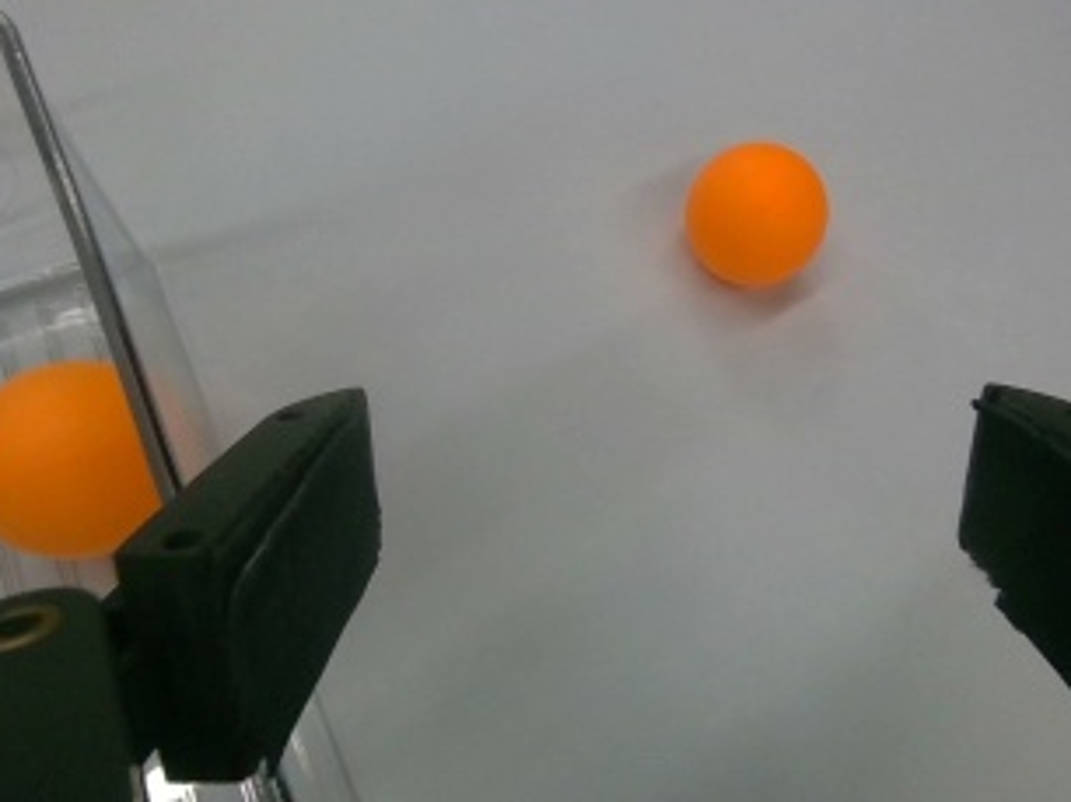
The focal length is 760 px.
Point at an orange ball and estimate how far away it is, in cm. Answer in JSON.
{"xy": [757, 197], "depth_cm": 20.2}
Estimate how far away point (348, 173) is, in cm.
22.8
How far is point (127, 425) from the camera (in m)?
0.149
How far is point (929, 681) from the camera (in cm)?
18.3
